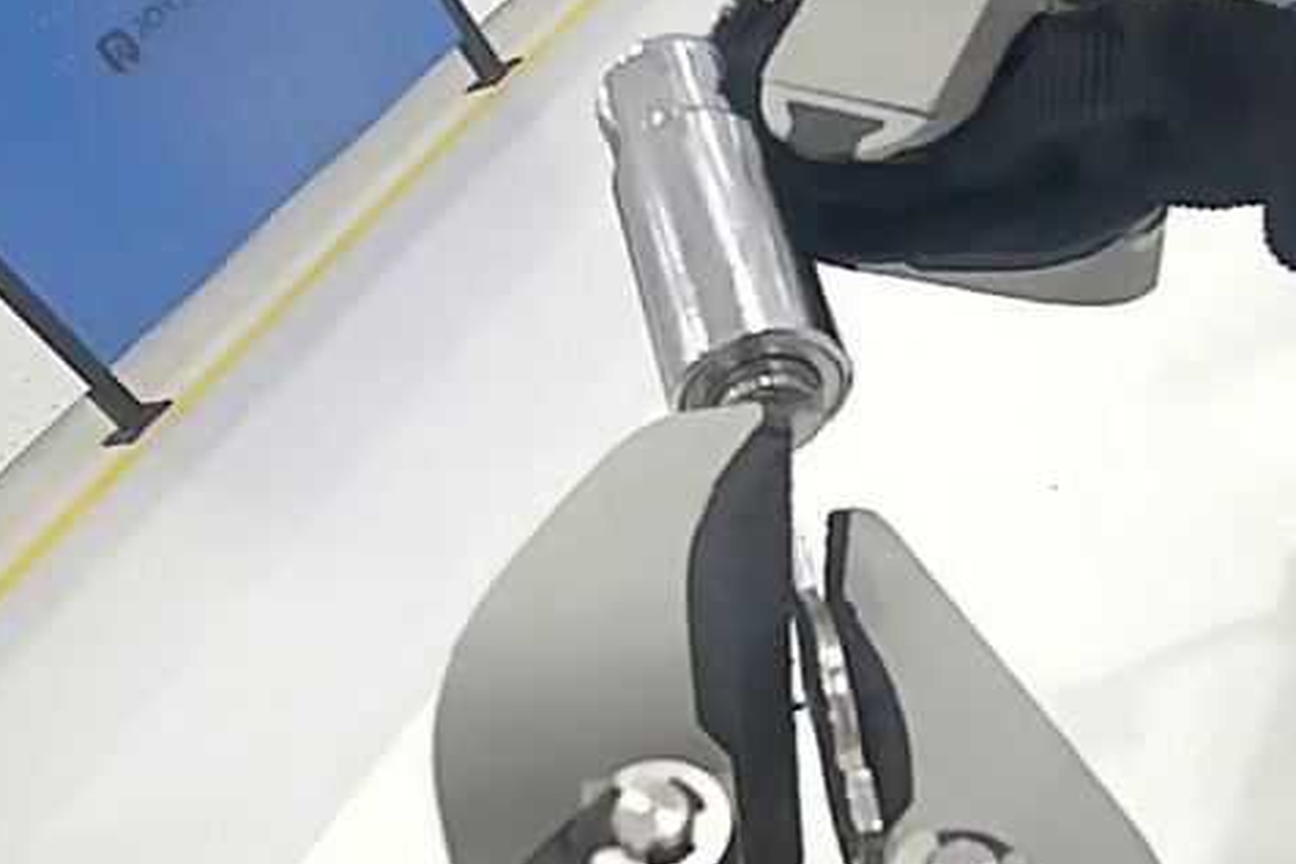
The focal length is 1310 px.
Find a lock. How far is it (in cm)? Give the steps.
Pixel: (720, 247)
Edges: (634, 278), (779, 221)
Apparent size = √((779 - 634)² + (278 - 221)²) = 156 px
Real size ≈ 1.7 cm
Depth = focal length · real size / apparent size = 1310 · 1.7 / 156 = 14.3 cm
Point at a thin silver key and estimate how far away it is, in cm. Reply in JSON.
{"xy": [824, 690], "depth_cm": 11.8}
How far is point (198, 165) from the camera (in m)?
3.08
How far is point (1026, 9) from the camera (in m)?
0.14
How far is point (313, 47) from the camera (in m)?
3.24
